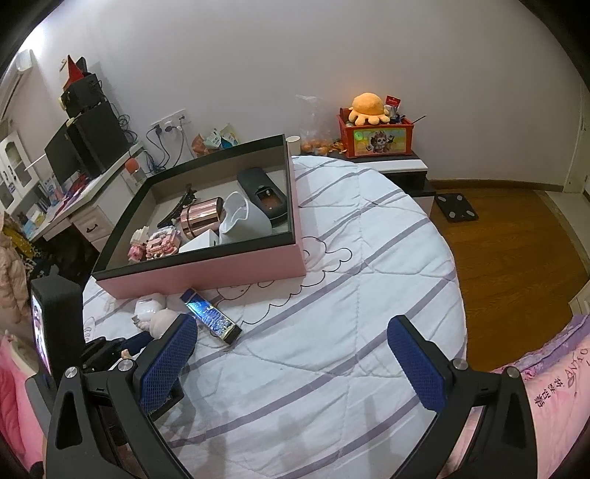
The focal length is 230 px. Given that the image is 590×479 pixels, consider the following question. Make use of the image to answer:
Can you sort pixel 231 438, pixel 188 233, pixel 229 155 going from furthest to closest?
pixel 229 155 → pixel 188 233 → pixel 231 438

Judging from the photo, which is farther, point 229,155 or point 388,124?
point 388,124

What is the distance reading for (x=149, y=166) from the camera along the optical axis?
1137 millimetres

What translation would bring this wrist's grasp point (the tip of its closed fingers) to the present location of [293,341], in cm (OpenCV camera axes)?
(0.1, 3.8, 5.1)

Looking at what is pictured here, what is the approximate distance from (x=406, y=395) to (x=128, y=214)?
0.44m

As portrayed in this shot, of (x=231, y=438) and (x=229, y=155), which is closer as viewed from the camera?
(x=231, y=438)

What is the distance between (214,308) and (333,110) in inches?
43.79

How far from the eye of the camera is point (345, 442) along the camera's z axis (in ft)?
0.38

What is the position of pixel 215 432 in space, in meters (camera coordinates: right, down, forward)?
(-0.061, 0.147, 0.135)

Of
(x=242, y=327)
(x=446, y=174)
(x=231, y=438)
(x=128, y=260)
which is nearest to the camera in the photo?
(x=231, y=438)

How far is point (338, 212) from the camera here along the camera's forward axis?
26.8cm

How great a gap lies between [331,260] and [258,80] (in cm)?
105.8

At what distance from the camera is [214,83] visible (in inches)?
33.52

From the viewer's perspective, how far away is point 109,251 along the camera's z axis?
0.26m

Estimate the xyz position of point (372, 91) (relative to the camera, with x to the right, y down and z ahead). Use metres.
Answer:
(0.406, -0.797, 0.860)

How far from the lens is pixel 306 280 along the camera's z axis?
218 mm

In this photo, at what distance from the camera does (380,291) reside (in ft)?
0.63

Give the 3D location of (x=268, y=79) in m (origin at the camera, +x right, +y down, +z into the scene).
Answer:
(-0.105, -0.824, 0.848)

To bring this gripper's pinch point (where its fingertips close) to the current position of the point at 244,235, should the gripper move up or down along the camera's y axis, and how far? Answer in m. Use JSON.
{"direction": "up", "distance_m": 0.054}

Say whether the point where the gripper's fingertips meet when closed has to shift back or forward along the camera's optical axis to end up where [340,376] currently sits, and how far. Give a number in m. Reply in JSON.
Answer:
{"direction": "forward", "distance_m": 0.023}

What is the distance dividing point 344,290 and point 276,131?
1095mm

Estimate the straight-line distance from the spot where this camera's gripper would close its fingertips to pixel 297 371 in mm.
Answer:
66

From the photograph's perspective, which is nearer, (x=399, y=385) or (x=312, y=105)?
(x=399, y=385)

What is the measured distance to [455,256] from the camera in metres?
0.95

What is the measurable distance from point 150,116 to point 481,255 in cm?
199.5

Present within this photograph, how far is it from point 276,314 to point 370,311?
0.271ft

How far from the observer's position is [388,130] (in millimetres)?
823
